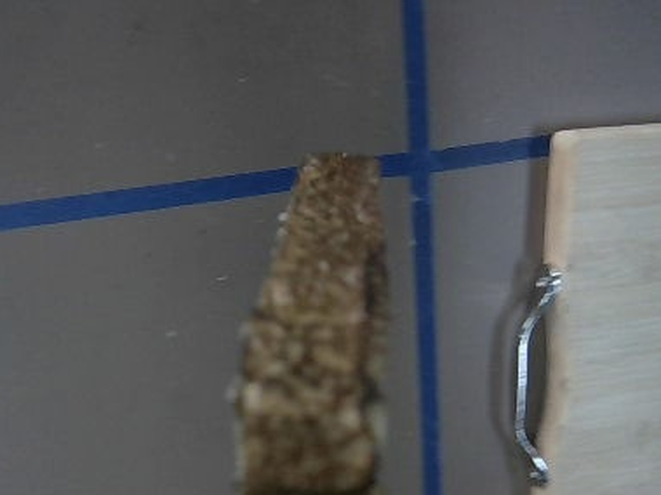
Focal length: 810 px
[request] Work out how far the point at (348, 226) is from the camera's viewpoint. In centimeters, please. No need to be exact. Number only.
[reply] 12
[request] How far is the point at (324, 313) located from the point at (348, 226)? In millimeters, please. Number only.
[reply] 26
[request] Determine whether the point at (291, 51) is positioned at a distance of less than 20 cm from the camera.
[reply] No.
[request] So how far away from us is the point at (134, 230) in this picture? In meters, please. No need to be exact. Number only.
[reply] 0.32
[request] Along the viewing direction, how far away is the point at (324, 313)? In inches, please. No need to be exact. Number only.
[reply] 4
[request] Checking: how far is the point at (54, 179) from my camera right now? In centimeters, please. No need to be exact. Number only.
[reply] 31
